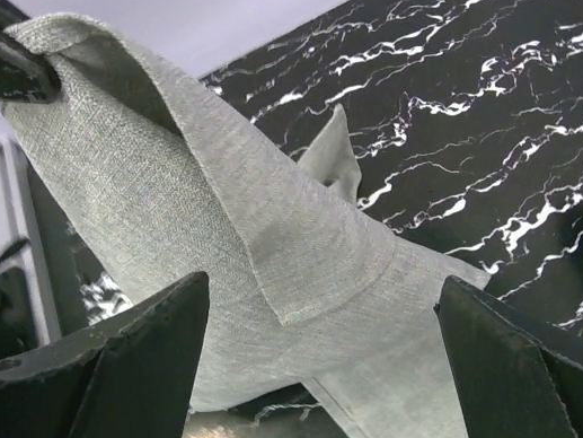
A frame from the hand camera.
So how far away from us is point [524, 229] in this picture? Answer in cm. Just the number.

38.4

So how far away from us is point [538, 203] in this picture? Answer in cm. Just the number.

39.3

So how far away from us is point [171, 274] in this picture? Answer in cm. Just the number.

20.8

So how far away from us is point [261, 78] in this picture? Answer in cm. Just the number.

56.5

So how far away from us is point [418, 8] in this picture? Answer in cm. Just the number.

56.4

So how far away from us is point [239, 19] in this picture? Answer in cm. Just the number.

61.2

